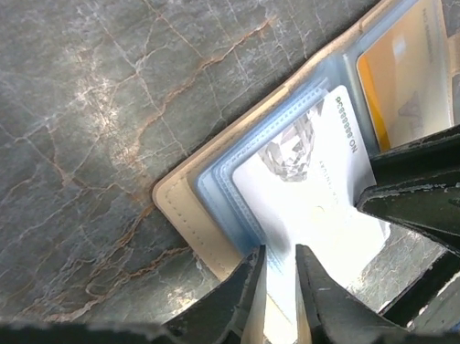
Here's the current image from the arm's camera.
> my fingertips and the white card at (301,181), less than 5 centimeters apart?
yes
